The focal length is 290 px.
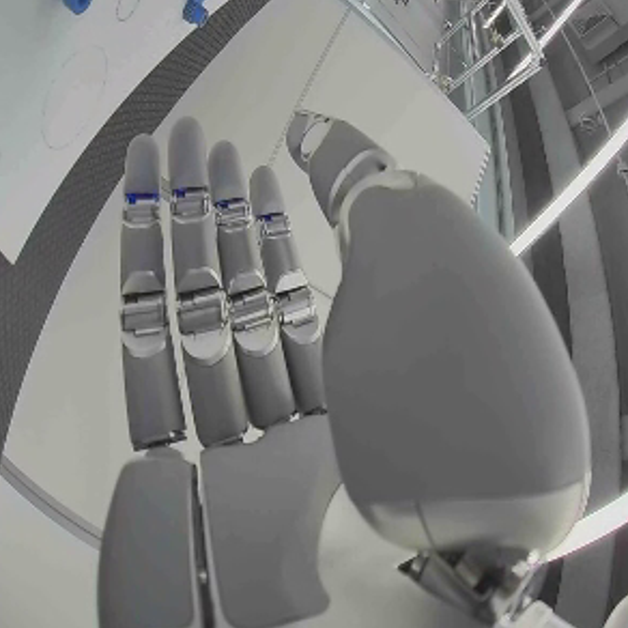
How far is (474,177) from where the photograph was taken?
4.361 feet

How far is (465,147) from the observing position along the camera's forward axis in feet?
4.146

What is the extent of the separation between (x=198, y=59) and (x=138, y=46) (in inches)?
8.37

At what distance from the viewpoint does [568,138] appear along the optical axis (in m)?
1.948

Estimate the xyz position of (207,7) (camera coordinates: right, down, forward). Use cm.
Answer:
(-13.9, -28.0, 25.3)

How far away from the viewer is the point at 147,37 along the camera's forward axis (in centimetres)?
18.2

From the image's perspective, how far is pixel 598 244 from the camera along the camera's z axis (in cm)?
172.9

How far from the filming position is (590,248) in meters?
1.810

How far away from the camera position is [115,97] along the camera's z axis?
0.198 meters

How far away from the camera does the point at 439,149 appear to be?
1270mm

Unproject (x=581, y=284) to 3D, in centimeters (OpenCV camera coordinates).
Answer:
(233.7, -8.6, 188.0)

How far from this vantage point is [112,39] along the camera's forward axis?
0.142 m

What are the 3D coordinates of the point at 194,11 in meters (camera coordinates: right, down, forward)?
(-0.126, -0.223, 0.205)
